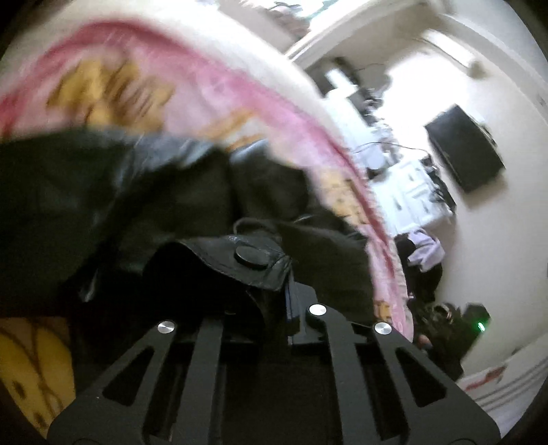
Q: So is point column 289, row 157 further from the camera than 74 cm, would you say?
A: no
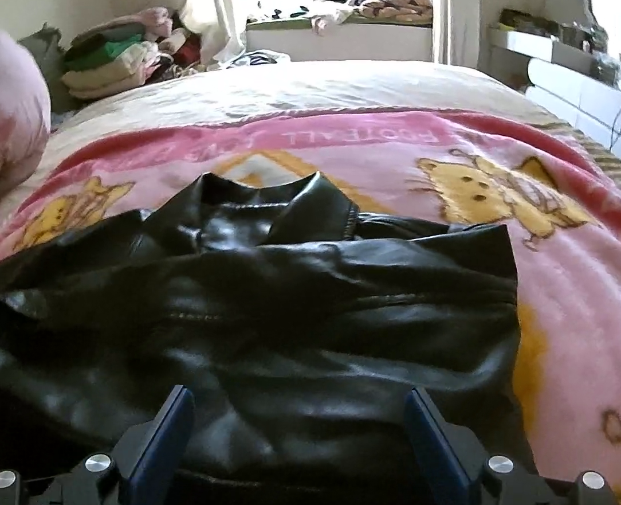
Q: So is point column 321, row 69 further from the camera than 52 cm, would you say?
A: yes
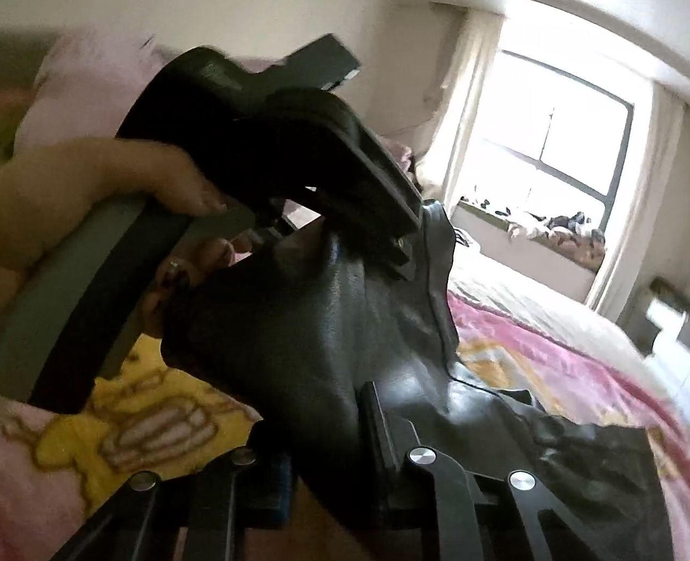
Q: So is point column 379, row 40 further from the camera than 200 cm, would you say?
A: yes
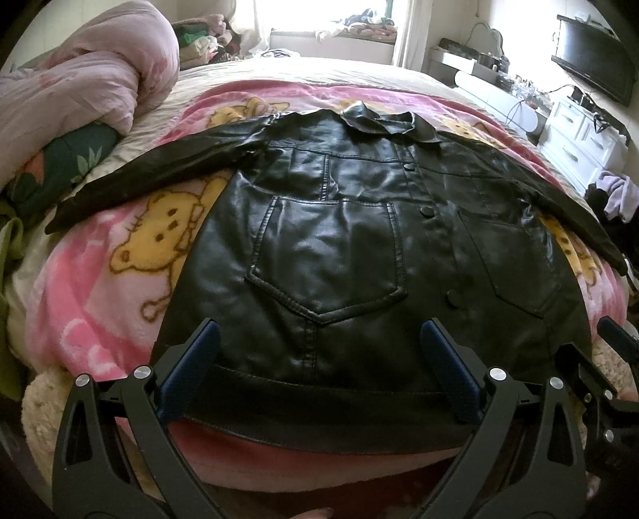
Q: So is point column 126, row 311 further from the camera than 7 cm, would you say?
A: yes
